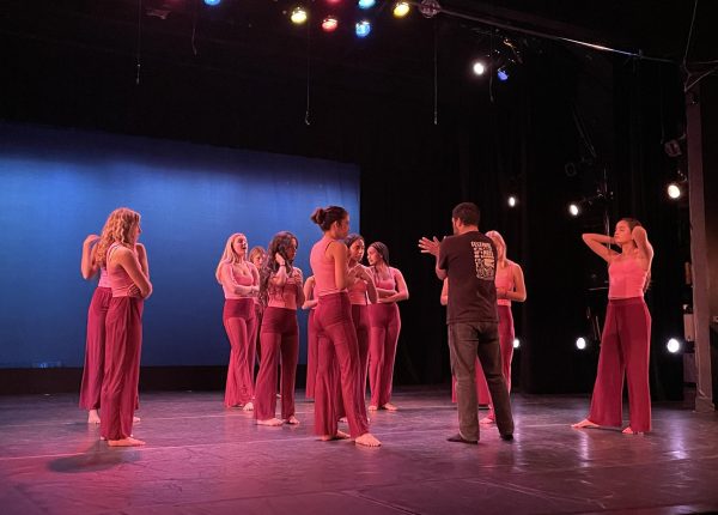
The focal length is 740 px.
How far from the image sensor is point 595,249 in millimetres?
5922

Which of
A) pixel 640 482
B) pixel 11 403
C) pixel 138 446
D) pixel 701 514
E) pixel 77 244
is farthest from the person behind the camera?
pixel 77 244

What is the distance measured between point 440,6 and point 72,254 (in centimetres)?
511

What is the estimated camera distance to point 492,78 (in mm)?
10273

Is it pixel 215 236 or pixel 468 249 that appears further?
pixel 215 236

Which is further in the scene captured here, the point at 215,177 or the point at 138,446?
the point at 215,177

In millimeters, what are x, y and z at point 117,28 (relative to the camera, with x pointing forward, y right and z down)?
(8562, -2793, -2654)

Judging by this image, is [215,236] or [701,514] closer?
[701,514]

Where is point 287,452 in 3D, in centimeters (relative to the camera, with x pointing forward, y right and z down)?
(448, -43, 118)

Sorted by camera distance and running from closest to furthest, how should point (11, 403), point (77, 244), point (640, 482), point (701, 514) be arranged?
1. point (701, 514)
2. point (640, 482)
3. point (11, 403)
4. point (77, 244)

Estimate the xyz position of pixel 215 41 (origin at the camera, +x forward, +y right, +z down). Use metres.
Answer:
(8.99, -1.74, -2.63)

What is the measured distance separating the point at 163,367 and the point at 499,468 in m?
6.29

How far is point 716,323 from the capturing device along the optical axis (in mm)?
7309

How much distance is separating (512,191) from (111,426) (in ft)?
24.1

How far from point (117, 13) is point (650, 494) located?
7.54 metres

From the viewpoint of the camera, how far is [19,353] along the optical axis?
8.54 meters

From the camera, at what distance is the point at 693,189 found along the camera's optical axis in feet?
25.2

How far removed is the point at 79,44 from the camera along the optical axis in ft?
28.0

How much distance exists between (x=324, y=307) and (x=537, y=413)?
3098mm

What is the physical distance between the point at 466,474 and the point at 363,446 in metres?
1.07

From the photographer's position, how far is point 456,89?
1067 cm

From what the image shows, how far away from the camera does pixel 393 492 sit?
332cm

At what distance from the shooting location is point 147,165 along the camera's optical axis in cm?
938
